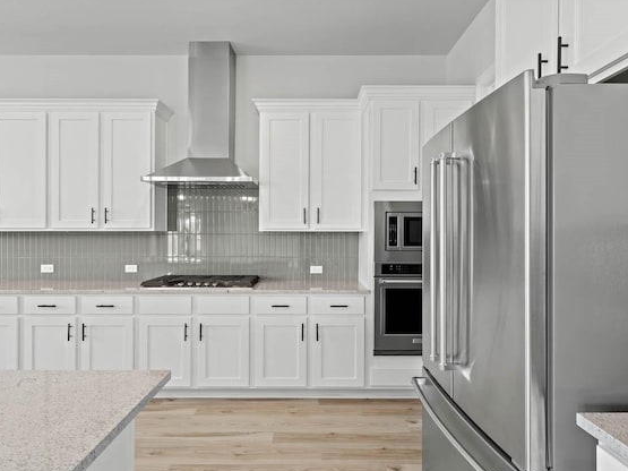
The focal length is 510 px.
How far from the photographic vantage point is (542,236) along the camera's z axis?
129 centimetres

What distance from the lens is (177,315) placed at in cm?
388

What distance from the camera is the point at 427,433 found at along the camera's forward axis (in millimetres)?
2187

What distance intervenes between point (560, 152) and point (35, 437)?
1355 millimetres

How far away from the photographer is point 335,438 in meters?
3.20

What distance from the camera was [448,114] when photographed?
3.97m

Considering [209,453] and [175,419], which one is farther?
[175,419]

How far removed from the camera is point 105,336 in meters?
3.87

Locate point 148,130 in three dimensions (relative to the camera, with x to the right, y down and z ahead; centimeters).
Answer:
(-135, -85, 415)

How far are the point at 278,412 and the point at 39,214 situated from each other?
8.18ft

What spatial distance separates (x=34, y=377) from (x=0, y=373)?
13cm

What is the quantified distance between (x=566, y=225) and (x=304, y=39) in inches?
133

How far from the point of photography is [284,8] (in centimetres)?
361

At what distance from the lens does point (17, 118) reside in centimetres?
409

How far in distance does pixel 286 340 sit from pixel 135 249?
1.66 m

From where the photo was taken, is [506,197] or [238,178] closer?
[506,197]

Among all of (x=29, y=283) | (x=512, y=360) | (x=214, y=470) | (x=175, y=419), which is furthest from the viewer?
(x=29, y=283)

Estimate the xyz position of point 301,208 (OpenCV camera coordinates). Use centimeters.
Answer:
(-10, -22, 419)

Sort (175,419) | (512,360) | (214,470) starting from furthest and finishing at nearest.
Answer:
(175,419), (214,470), (512,360)

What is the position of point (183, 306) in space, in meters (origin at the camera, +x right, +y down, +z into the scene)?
(-0.99, 0.54, 3.88)

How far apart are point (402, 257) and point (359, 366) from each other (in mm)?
897

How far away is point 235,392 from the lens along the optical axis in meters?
3.96
